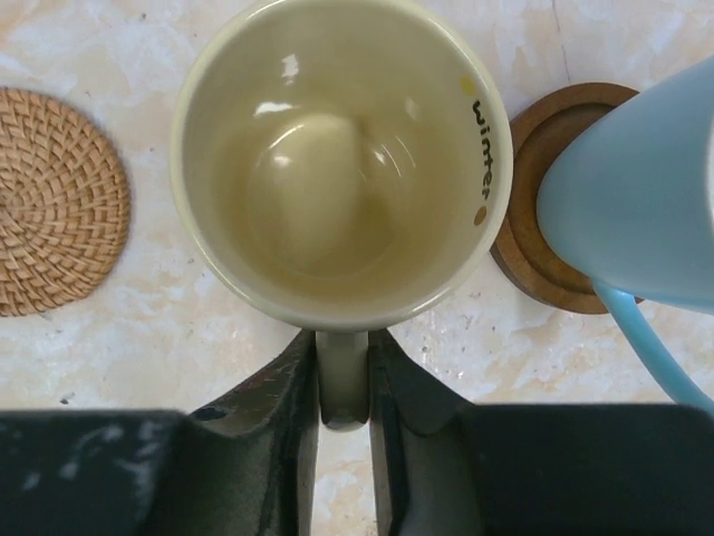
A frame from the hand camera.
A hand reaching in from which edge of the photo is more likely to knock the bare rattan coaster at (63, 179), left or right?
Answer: left
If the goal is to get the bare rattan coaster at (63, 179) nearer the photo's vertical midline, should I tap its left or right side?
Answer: left
